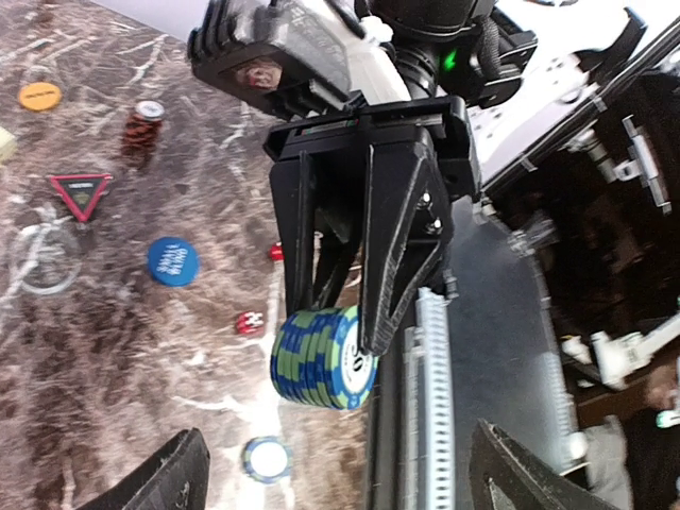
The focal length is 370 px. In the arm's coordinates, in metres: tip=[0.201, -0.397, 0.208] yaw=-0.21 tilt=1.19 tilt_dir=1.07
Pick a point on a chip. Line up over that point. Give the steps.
Chip: at (268, 456)
Spot straight below the gripper: (184, 471)
Error right in the picture ≈ 0.064 m
Error up in the picture ≈ 0.023 m
Picture right, in the arm's axes = (cos(yaw), sin(yaw)) = (cos(-0.21), sin(-0.21)) = (0.978, -0.208)
Picture up, in the arm's axes = (-sin(yaw), cos(yaw)) = (0.208, 0.978)
Move = error right × picture right + error up × picture up = 0.064 × (0.978, -0.208) + 0.023 × (0.208, 0.978) = (0.067, 0.009) m
Target = tip + move = (0.201, -0.397) + (0.067, 0.009) = (0.268, -0.388) m
Length of the move = √(0.067² + 0.009²) = 0.068 m
Lined up before moving (within 0.02 m)? 0.068 ≥ 0.02, so no
